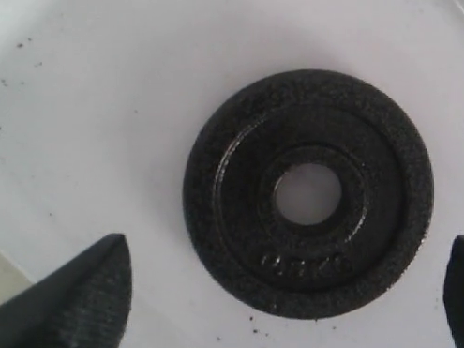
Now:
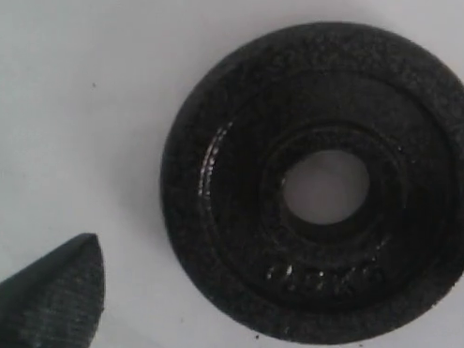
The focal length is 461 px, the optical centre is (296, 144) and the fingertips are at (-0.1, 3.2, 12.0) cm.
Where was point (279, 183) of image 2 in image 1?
[273, 187]
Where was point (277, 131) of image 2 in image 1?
[273, 149]
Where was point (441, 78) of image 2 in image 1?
[391, 112]
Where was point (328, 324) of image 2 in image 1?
[307, 301]
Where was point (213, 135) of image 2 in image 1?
[225, 150]
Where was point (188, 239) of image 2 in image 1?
[203, 230]
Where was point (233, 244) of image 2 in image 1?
[236, 236]
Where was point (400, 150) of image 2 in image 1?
[363, 165]
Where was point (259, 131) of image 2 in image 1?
[259, 148]
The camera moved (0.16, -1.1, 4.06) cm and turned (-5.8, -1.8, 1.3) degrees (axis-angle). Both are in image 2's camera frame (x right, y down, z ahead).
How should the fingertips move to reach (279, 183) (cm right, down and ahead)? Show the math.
In image 1: (273, 187)
Lens distortion: small
With the camera's turn undone = (273, 187) rotated by (5.8, 1.8, -1.3) degrees = (288, 141)
Disparity in y = 141 - 183 = -42 px
Pixels from centre = 141 - 144 = -3 px
Depth = (focal length * move down - pixels from centre * move ahead) / disparity = (461 * (-1.1) - (-3) * 4.06) / (-42) = (-507.1 - (-12.18)) / (-42) = -494.92 / (-42) = 11.8 cm
Right of the camera = (x - centre x) * depth / focal length = (279 - 296) * 11.8 / 461 = -0.4 cm
Down from the camera = (y - centre y) * depth / focal length = (183 - 144) * 11.8 / 461 = 1.0 cm
From the fingertips = (right, down, depth) - fingertips = (-0.4, 1.0, 11.8) - (-0.1, 3.2, 12.0) = (-0.3, -2.2, -0.2) cm
Between the fingers? no
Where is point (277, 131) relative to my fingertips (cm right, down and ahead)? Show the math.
In image 1: (273, 149)
Lens distortion: small
With the camera's turn undone = (273, 149) rotated by (5.8, 1.8, -1.3) degrees = (287, 103)
Disparity in y = 103 - 131 = -28 px
Pixels from centre = 103 - 144 = -41 px
Depth = (focal length * move down - pixels from centre * move ahead) / disparity = (461 * (-1.1) - (-41) * 4.06) / (-28) = (-507.1 - (-166.46)) / (-28) = -340.64 / (-28) = 12.2 cm
Right of the camera = (x - centre x) * depth / focal length = (277 - 296) * 12.2 / 461 = -0.5 cm
Down from the camera = (y - centre y) * depth / focal length = (131 - 144) * 12.2 / 461 = -0.3 cm
From the fingertips = (right, down, depth) - fingertips = (-0.5, -0.3, 12.2) - (-0.1, 3.2, 12.0) = (-0.4, -3.5, 0.2) cm
Between the fingers? no
